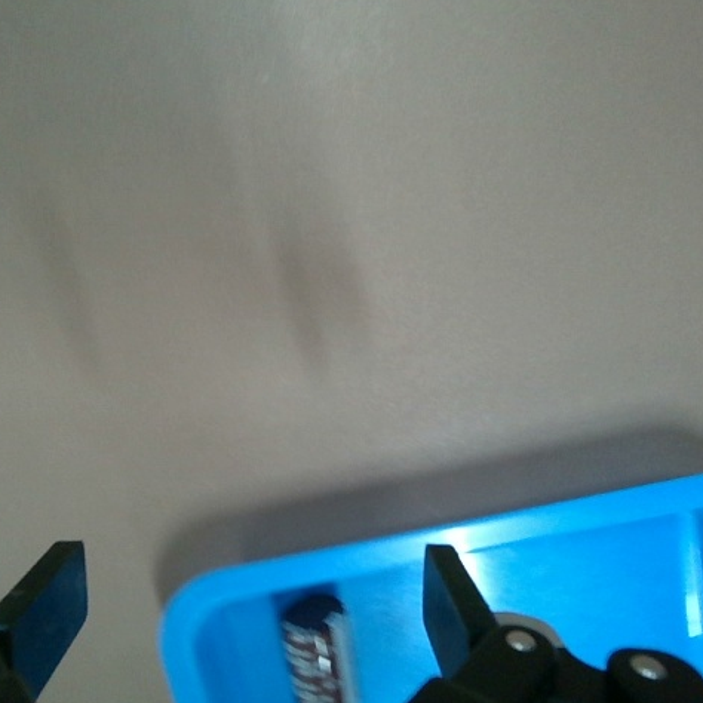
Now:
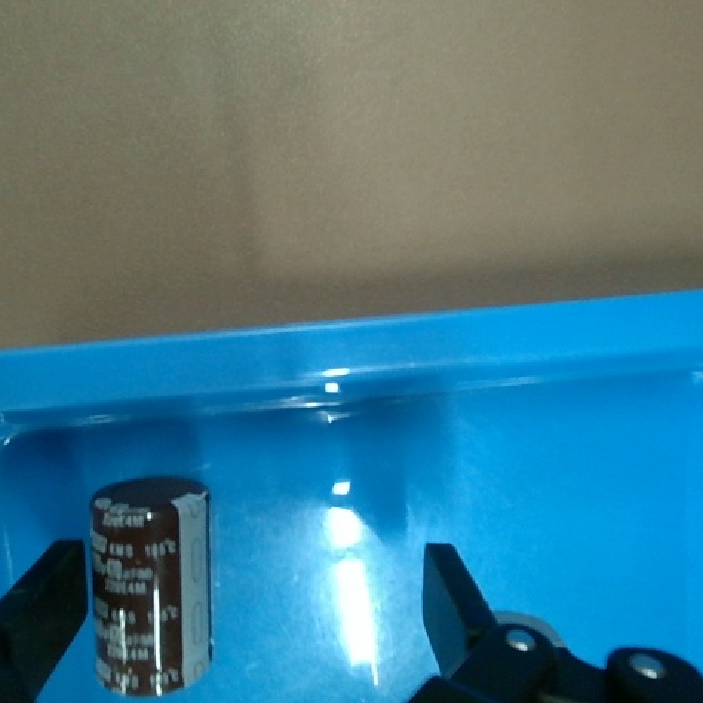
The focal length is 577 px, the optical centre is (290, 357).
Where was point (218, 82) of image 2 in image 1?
[329, 371]
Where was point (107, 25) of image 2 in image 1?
[258, 349]
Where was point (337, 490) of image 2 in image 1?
hidden
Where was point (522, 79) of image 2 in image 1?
[526, 336]
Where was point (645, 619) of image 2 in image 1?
hidden
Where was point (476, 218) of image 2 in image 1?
[504, 426]
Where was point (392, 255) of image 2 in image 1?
[451, 457]
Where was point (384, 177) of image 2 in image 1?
[441, 410]
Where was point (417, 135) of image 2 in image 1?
[459, 382]
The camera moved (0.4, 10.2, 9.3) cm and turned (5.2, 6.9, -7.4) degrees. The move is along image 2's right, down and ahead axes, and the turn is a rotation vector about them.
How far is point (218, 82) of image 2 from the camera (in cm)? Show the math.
In image 1: (329, 371)
Lens distortion: small
With the camera's turn undone = (329, 371) rotated by (-5.2, -6.9, 7.4) degrees = (254, 424)
Shift in y = 424 - 82 = 342 px
Pixels from centre = 424 - 357 = 67 px
Depth = (focal length × move down - pixels from centre × move ahead) / shift = (577 × 10.2 - 67 × 9.3) / 342 = (5885.4 - 623.1) / 342 = 5262.3 / 342 = 15.4 cm
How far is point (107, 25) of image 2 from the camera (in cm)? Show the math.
In image 1: (258, 349)
Lens distortion: small
With the camera's turn undone = (258, 349) rotated by (-5.2, -6.9, 7.4) degrees = (185, 393)
Shift in y = 393 - 25 = 368 px
Pixels from centre = 393 - 357 = 36 px
Depth = (focal length × move down - pixels from centre × move ahead) / shift = (577 × 10.2 - 36 × 9.3) / 368 = (5885.4 - 334.8) / 368 = 5550.6 / 368 = 15.1 cm
